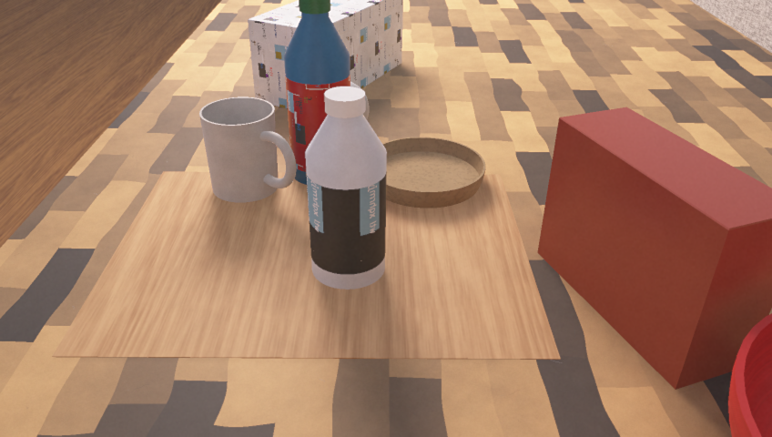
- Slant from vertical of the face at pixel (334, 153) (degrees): 31
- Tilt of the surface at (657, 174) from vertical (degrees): 89
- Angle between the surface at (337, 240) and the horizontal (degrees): 90
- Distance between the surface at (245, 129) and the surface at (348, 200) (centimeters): 17.3
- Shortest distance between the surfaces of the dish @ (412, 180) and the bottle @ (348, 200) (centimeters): 8.0
